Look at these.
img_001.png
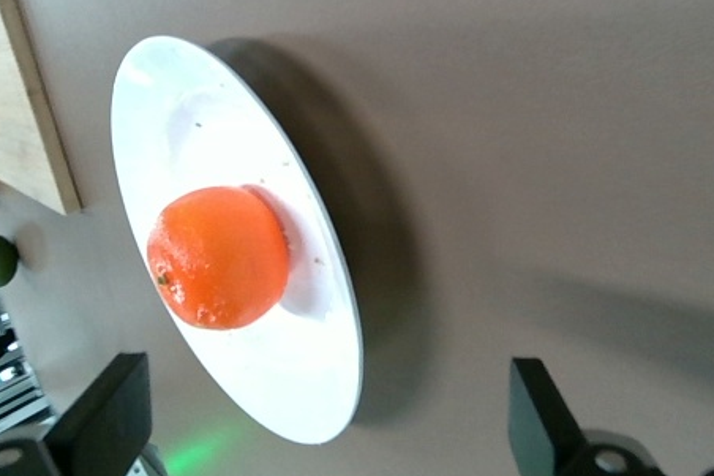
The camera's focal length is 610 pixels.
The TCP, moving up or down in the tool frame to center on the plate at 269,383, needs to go 0.09 meters down.
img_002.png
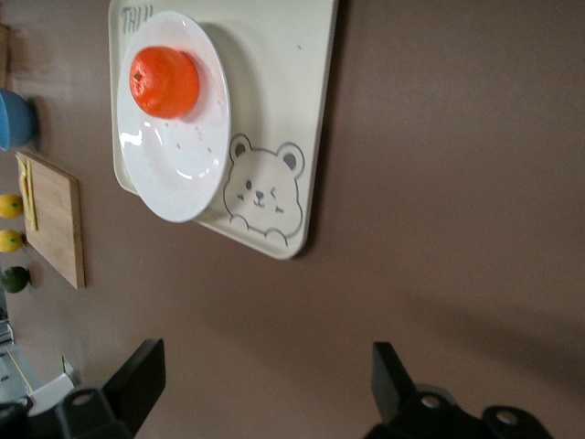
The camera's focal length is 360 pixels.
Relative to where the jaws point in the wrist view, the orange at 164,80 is 0.18 meters up.
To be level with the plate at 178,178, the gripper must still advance 0.30 meters.
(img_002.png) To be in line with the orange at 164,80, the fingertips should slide 0.12 meters to the left.
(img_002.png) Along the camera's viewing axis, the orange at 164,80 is 0.35 meters out.
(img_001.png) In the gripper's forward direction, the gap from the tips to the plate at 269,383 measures 0.17 meters.
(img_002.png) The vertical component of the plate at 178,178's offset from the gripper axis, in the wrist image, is 0.08 meters up.
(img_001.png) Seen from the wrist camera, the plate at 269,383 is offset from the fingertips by 0.05 meters to the left.
